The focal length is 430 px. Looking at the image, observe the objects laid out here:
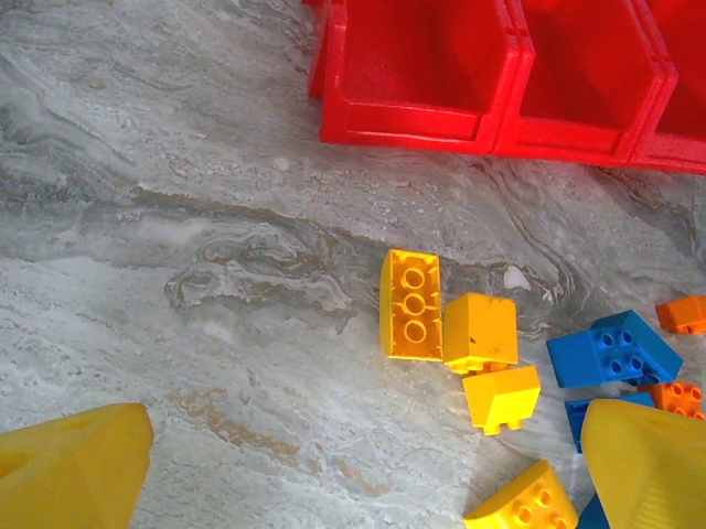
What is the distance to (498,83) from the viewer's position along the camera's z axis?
0.277 metres

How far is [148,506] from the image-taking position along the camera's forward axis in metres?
0.200

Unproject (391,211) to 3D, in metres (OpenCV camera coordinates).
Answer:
(0.022, -0.037, 0.294)

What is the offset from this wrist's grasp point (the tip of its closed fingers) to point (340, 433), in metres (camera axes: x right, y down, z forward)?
(-0.011, 0.057, 0.143)

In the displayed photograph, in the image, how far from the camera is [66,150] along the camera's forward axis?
0.806 ft

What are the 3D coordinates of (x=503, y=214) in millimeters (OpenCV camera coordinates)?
(108, -38, 322)

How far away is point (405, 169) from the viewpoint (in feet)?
1.017

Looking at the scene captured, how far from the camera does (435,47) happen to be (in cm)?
35.0

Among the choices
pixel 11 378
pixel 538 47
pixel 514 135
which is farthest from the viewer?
pixel 538 47

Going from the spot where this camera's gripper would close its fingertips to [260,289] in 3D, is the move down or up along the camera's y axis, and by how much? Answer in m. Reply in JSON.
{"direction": "up", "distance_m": 0.021}

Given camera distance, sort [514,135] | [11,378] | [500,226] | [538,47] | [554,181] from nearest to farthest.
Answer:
[11,378] < [514,135] < [500,226] < [554,181] < [538,47]

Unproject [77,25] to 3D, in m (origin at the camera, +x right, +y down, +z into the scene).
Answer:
(-0.180, -0.154, 0.275)

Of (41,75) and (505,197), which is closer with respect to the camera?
(41,75)

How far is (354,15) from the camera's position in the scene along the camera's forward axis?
340 mm

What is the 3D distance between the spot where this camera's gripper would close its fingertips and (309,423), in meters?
0.152

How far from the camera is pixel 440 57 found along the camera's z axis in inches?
13.52

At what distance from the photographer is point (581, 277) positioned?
0.322 m

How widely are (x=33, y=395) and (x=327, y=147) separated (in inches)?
8.53

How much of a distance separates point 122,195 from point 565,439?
1.009 feet

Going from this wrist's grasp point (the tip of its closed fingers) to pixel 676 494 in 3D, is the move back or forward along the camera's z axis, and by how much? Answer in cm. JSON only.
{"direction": "back", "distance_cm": 2.6}

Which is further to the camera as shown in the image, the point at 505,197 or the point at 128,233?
the point at 505,197

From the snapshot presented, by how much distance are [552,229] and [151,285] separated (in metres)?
0.281

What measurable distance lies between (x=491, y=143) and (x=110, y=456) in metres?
0.282

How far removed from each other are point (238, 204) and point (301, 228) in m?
0.041

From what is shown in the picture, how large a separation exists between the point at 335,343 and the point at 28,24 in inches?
10.76

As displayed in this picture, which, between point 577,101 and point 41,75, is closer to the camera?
point 41,75

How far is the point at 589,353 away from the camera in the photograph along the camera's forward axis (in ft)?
0.857
